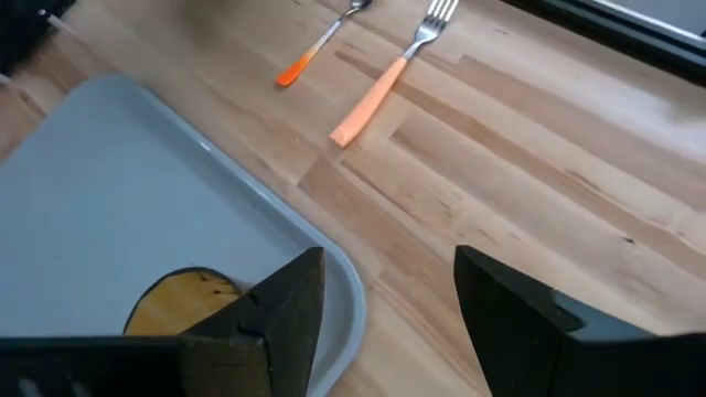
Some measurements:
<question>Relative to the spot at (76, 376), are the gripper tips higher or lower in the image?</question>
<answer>Higher.</answer>
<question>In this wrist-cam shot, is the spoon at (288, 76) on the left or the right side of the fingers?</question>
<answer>Left.</answer>
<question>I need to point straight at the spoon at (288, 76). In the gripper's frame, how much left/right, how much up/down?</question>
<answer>8.8 centimetres left, then 4.4 centimetres up.</answer>
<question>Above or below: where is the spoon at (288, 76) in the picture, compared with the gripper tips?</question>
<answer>Above.</answer>
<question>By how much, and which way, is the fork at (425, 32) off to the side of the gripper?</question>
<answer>5.7 centimetres right.</answer>
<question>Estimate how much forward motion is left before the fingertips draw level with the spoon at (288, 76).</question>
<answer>31.7 centimetres.</answer>
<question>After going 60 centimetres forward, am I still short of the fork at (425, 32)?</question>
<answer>No.</answer>
